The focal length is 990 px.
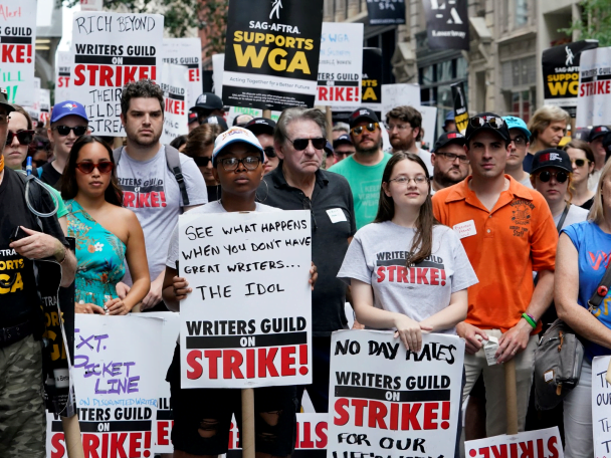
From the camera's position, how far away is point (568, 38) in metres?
28.6

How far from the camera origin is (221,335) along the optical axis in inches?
199

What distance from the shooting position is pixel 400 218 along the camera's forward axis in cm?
547

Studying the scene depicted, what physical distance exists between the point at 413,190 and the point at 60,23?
3808cm

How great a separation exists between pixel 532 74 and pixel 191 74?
727 inches

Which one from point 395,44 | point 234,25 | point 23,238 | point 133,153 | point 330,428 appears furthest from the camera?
point 395,44

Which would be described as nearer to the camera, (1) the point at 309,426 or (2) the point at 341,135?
(1) the point at 309,426

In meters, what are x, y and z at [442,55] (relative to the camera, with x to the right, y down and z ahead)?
(4.96, -6.27, 35.86)

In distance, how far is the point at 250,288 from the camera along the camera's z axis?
16.7 feet

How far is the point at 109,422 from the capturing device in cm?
588

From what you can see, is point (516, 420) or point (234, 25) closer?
point (516, 420)

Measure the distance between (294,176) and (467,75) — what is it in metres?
29.2

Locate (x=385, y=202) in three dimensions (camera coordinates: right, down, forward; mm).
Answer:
(446, -149, 5529)

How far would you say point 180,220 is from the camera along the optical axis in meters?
5.00

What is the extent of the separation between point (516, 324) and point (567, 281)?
0.47 m

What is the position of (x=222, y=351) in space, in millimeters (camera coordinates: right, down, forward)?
(-420, 618, 5021)

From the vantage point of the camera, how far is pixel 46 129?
39.0 feet

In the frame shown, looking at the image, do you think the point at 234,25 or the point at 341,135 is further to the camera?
the point at 341,135

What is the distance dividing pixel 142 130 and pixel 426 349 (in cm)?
249

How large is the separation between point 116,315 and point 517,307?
7.58 ft

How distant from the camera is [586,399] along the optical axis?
17.4ft

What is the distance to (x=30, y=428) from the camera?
465 centimetres

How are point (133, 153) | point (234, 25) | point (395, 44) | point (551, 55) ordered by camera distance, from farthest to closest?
1. point (395, 44)
2. point (551, 55)
3. point (234, 25)
4. point (133, 153)
